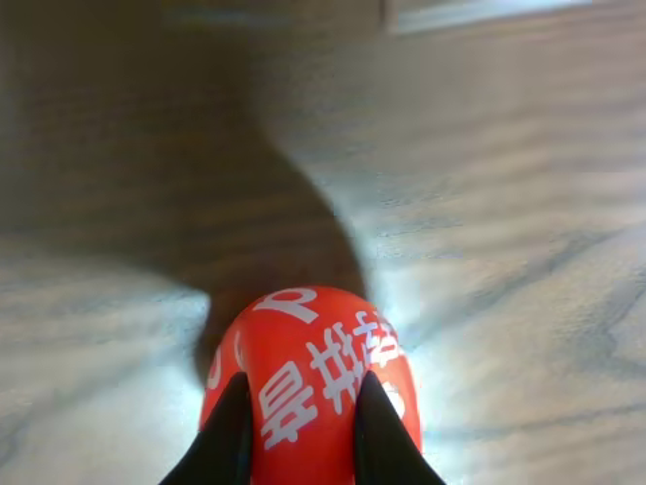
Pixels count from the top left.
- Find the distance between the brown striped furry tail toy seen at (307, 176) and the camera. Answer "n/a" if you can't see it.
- n/a
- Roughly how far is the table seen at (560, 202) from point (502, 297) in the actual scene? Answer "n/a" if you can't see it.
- 1.3 in.
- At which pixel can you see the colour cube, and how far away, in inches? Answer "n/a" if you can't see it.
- n/a
